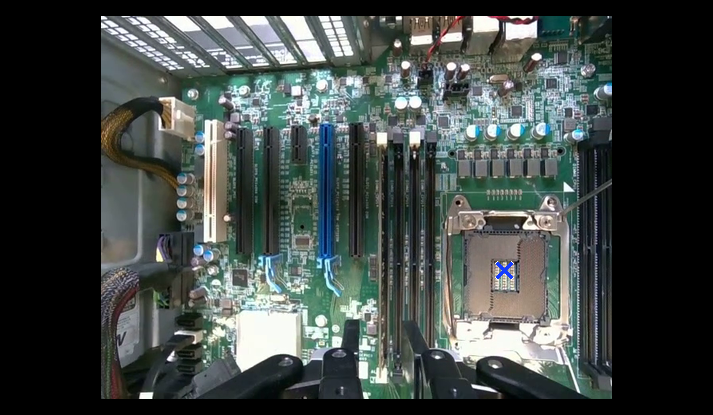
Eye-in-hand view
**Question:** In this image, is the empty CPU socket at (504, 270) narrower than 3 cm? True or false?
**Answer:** False

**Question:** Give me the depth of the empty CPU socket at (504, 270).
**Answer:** 20.1 cm

